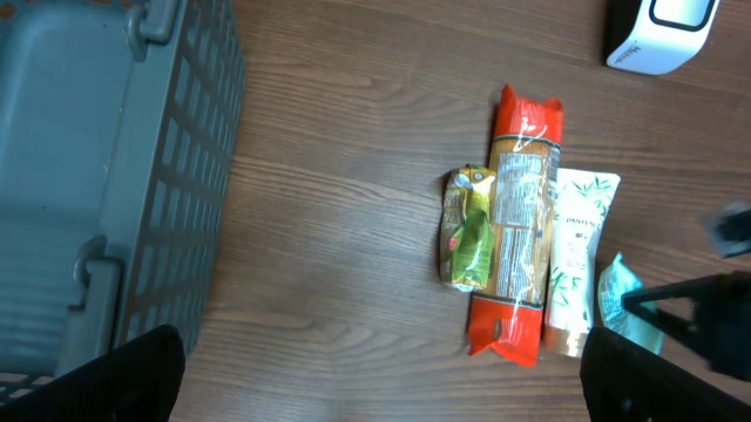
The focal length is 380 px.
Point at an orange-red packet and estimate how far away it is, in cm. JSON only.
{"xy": [505, 328], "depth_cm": 39.8}
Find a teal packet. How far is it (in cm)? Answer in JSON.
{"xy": [618, 280], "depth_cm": 41.1}
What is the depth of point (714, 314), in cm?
30.4
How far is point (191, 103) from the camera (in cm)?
22.9
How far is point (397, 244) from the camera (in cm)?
43.8
